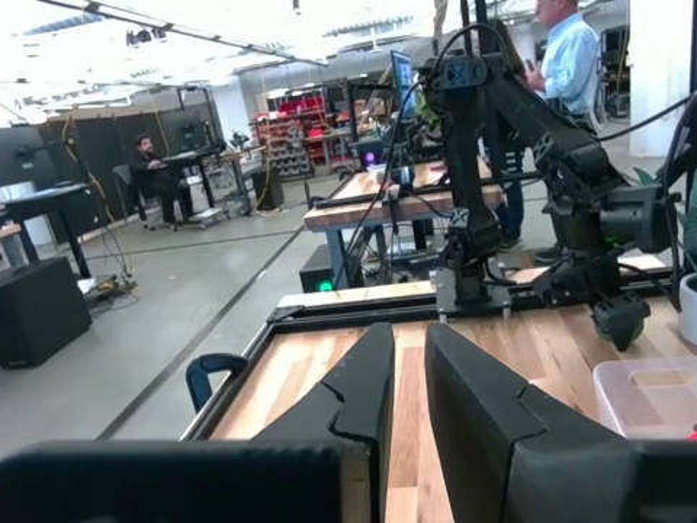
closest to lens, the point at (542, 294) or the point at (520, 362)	the point at (520, 362)
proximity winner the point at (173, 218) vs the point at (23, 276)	the point at (23, 276)
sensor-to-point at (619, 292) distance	0.61 meters
